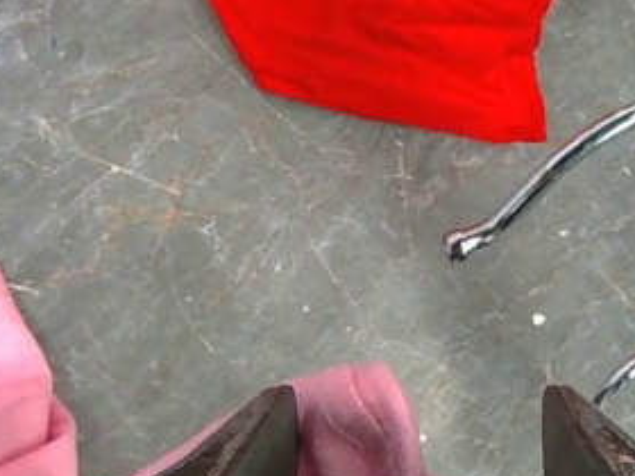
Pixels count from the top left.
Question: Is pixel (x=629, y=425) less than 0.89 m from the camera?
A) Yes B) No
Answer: A

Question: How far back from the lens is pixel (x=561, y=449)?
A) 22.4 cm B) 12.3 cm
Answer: B

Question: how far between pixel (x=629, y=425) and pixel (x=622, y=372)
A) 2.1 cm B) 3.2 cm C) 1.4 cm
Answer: B

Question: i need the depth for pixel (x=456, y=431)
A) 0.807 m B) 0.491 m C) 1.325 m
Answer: B

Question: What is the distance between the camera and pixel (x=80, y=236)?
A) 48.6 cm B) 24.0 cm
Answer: A

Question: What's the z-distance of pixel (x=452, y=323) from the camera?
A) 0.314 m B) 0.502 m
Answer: B

